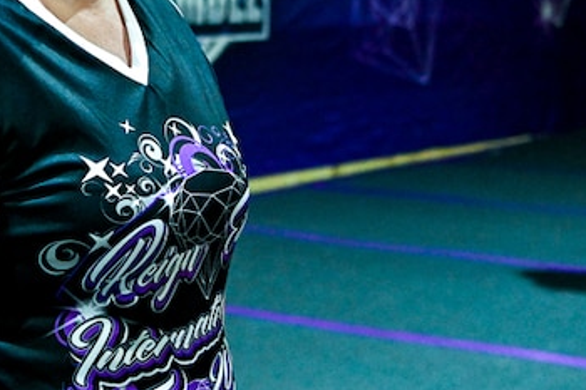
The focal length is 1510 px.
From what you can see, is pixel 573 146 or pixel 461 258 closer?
pixel 461 258

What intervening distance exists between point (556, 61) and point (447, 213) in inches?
192

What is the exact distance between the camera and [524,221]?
9261 millimetres

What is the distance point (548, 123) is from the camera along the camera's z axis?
13990 millimetres

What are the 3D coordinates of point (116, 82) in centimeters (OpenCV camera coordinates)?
(-21, -13, 177)

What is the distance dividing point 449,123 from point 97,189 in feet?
36.3

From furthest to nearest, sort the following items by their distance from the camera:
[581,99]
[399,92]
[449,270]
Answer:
[581,99] > [399,92] > [449,270]

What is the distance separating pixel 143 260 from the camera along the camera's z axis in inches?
68.3

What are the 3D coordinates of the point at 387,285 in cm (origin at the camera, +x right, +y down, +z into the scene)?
(46, 44, 738)

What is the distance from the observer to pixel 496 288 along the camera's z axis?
23.9 ft

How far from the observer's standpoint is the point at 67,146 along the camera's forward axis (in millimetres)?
1676

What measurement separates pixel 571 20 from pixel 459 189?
4.17 metres

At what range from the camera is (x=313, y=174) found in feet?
36.8

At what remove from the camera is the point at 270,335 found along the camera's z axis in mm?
6375

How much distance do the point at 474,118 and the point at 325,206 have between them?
3.31 m

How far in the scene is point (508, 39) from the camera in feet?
43.5

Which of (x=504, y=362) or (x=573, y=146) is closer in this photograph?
(x=504, y=362)

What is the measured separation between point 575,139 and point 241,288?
22.7 ft

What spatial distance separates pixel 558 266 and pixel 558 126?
256 inches

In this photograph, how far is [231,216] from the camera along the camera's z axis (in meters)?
1.89

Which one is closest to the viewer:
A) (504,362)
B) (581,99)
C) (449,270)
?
(504,362)

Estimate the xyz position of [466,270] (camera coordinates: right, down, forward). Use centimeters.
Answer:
(88, 38, 773)
